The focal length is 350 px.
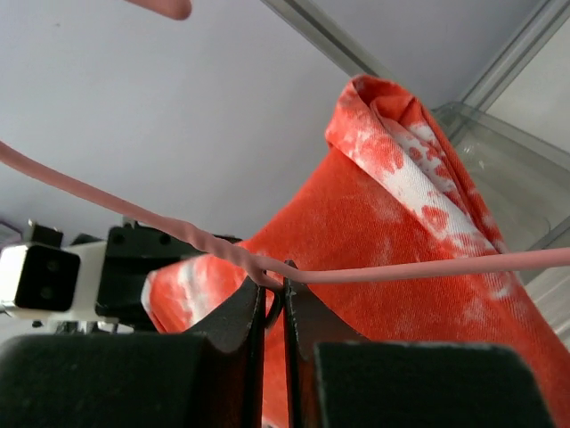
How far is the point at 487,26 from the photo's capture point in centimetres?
65.3

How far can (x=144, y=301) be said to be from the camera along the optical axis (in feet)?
0.748

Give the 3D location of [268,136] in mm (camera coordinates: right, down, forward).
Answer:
(-32, -157, 684)

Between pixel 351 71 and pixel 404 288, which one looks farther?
pixel 351 71

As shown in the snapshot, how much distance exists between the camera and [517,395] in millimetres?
31

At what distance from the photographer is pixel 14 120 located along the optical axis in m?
0.589

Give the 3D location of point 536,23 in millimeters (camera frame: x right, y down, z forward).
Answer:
(433, -333, 595)

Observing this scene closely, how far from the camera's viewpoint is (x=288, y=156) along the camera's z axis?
28.12 inches

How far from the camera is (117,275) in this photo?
23.9cm

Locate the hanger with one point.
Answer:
(419, 267)

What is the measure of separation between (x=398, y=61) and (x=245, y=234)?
0.472 metres

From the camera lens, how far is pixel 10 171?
24.84 inches

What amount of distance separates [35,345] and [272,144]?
67.9 centimetres

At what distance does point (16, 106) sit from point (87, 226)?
25.4 centimetres

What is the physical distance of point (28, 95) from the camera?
57.4 centimetres

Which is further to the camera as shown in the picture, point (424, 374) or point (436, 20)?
point (436, 20)

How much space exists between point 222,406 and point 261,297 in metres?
0.065

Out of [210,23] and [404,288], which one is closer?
[404,288]
